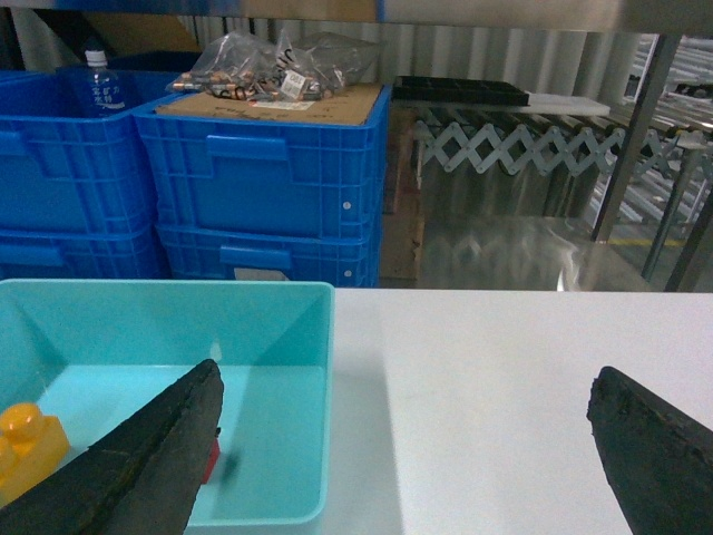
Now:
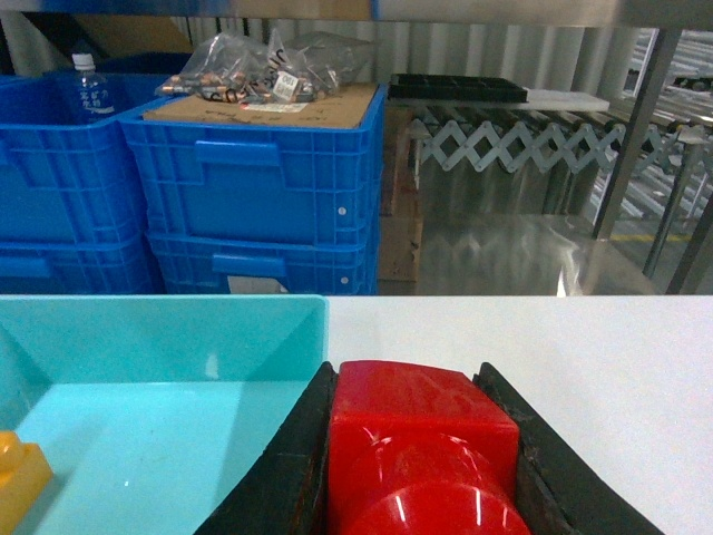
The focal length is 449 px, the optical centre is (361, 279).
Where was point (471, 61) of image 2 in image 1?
[474, 65]
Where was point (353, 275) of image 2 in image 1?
[357, 269]
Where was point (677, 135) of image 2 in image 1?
[676, 140]
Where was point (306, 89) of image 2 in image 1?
[313, 88]
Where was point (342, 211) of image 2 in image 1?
[347, 205]
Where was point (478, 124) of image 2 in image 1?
[480, 126]
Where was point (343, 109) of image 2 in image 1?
[349, 108]
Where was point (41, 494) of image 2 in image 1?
[59, 464]
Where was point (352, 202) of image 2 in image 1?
[357, 197]
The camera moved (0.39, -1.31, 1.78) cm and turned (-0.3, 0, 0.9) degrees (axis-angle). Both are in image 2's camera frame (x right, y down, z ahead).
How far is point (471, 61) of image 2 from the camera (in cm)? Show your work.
Match in image 1: (474, 65)
Lens distortion: small
Corrected for the turn = (474, 65) rotated by (0.3, 0, -0.9) degrees = (471, 60)
Parallax in y = 60 - 61 = -1 px, too small to triangulate
Depth by eye ≈ 191.9 cm
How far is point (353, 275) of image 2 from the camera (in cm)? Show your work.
Match in image 1: (357, 269)
Lens distortion: small
Corrected for the turn = (357, 269) rotated by (0.3, 0, -0.9) degrees = (357, 267)
Parallax in y = 267 - 275 = -8 px, too small to triangulate
Depth by eye ≈ 63.8 cm
